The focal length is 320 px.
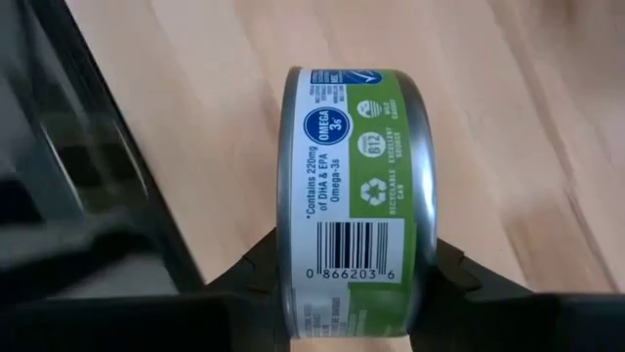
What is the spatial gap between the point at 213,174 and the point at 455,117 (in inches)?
5.68

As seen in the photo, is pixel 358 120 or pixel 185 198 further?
pixel 185 198

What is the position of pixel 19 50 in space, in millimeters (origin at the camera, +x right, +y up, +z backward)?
(-168, 71, -177)

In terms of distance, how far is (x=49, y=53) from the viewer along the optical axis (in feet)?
0.620

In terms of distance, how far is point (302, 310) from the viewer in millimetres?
74

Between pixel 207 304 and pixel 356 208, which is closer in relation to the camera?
pixel 207 304

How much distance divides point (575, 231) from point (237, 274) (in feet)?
0.619

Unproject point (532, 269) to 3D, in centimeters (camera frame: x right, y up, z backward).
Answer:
(12.1, -5.2, -17.7)

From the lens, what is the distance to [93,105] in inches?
7.63

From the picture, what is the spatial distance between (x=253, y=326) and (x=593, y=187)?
0.640 ft

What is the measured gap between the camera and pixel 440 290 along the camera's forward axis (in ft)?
0.223

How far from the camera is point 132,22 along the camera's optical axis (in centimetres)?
18.9

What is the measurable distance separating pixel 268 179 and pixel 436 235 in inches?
5.24

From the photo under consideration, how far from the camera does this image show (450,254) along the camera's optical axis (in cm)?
7.6

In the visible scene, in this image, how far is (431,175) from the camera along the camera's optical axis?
0.072 meters

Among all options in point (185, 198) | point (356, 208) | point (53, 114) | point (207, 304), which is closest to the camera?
point (207, 304)

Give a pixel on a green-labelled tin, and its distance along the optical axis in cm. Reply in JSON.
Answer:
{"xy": [354, 199], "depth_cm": 6.9}

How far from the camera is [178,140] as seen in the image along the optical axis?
0.642ft
